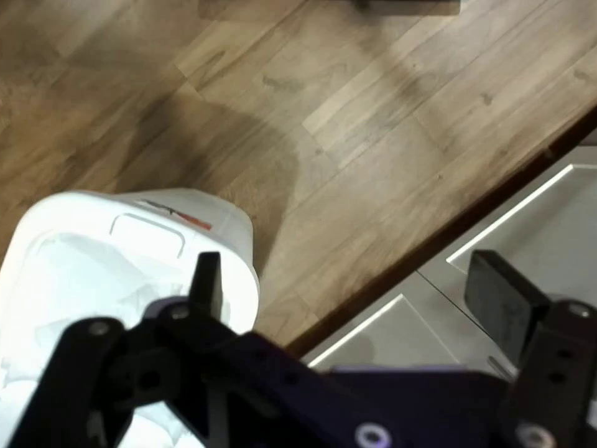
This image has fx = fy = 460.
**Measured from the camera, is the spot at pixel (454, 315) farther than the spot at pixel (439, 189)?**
No.

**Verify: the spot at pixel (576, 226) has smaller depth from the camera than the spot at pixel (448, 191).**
Yes.

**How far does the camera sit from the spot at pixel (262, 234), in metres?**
1.120

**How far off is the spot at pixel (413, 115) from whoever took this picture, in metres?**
1.088

